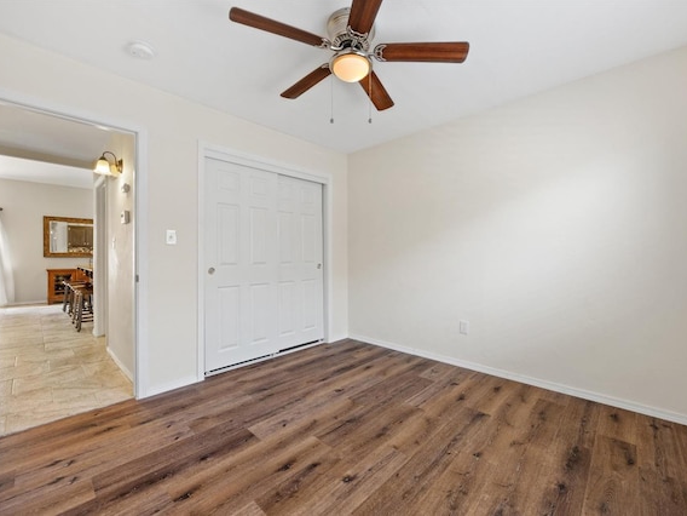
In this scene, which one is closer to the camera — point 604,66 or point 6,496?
point 6,496

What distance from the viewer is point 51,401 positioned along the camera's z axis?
7.87 feet

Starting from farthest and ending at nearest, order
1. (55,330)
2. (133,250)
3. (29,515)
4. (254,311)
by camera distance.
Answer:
(55,330), (254,311), (133,250), (29,515)

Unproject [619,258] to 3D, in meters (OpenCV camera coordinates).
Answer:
(1.98, 0.00, 2.16)

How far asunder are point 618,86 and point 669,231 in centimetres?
108

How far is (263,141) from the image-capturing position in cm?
319

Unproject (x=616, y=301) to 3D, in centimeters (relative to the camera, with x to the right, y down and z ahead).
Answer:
(197, 31, 218)

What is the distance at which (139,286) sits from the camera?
7.98ft

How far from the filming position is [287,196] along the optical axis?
11.5 feet

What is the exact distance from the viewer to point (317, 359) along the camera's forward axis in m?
3.28

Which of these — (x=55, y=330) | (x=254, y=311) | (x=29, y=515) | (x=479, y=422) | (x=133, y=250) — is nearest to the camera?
(x=29, y=515)

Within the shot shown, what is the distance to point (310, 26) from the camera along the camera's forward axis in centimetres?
185

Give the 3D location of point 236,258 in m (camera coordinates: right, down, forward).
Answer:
(-1.05, 0.01, 3.09)

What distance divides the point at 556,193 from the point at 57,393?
4.28 metres

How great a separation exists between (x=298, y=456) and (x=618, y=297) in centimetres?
241

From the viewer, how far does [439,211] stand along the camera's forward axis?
10.4 ft

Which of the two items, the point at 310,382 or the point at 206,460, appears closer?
the point at 206,460

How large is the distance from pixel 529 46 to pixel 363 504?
276 centimetres

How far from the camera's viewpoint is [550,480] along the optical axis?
4.95 feet

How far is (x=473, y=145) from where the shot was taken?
290 cm

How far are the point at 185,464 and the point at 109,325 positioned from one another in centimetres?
260

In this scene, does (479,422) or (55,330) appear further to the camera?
(55,330)

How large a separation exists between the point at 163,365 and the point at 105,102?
6.59 ft
